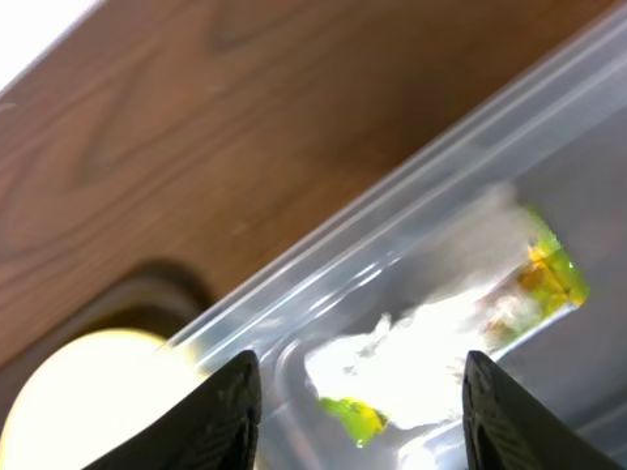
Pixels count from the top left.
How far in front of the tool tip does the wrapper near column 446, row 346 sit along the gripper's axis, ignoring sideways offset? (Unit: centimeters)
9.6 cm more.

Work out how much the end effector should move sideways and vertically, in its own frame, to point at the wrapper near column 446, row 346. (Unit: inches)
Go 1.7 in to the right and 2.6 in down.

